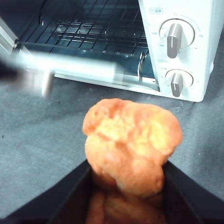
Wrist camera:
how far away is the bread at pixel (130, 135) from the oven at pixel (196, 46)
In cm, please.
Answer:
It comes to 17.0cm.
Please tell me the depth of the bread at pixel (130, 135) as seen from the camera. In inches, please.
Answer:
Somewhere near 3.6in.
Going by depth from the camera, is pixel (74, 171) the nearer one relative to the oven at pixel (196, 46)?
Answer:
yep
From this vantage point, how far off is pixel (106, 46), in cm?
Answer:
Depth: 44.0cm.
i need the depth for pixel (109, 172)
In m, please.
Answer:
I'd estimate 0.088m.
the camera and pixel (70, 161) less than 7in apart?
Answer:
nope
